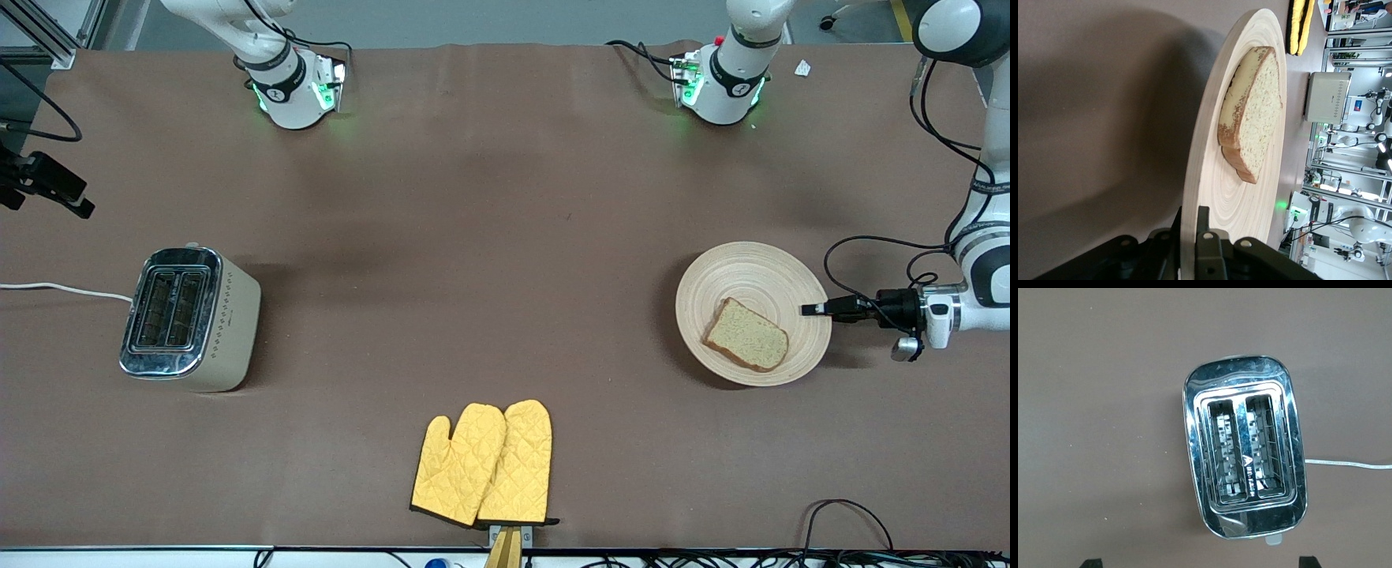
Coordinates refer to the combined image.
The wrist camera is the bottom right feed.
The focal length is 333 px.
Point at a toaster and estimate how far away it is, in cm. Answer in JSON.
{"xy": [1244, 444], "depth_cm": 44.6}
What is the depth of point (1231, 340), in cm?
62.6
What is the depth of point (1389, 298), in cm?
62.4
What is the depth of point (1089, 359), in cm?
62.6
